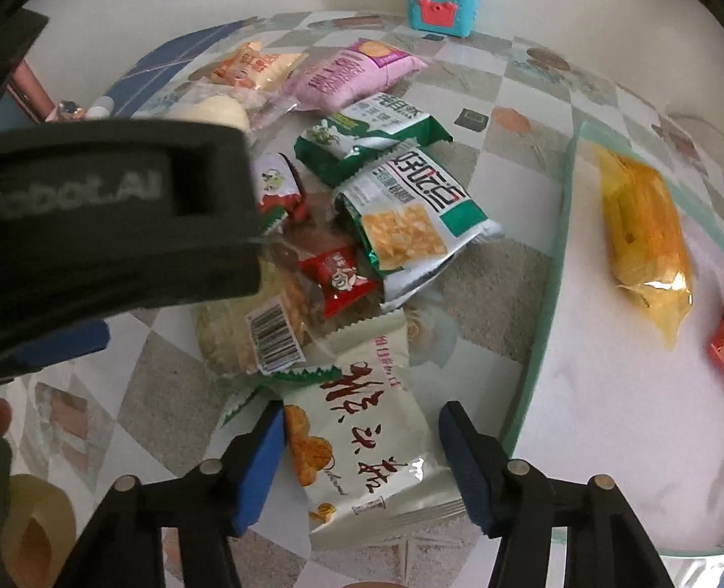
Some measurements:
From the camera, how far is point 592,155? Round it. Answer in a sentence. Point 592,155 appears at a camera distance of 15cm.
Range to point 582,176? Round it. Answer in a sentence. In this image, the depth of point 582,176 is roughly 16cm.
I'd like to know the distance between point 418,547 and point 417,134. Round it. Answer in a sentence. Taking depth into account, point 418,547 and point 417,134 are 21cm apart.
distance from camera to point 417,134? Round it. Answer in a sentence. Along the camera's viewing axis, point 417,134 is 16cm out.
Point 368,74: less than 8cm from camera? No
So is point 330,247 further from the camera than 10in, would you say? No
